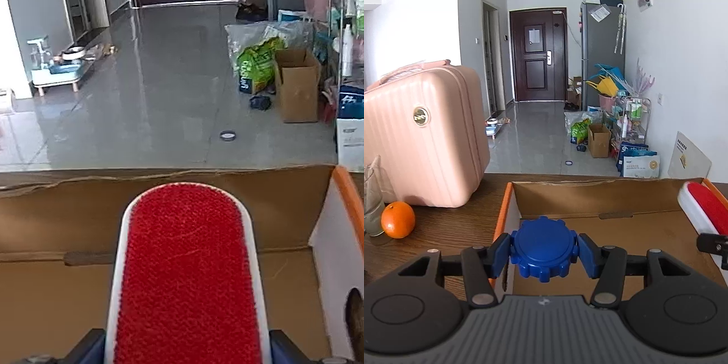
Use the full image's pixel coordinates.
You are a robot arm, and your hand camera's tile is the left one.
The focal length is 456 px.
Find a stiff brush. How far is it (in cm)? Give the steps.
Pixel: (186, 323)
Edge pixels: (107, 323), (267, 323)
Apparent span = 267 - 107 = 160 px
True span ≈ 4.8 cm
Distance = focal length · true span / apparent span = 456 · 4.8 / 160 = 13.7 cm
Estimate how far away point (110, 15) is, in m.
3.717
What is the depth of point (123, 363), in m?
0.122
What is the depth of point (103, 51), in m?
3.065
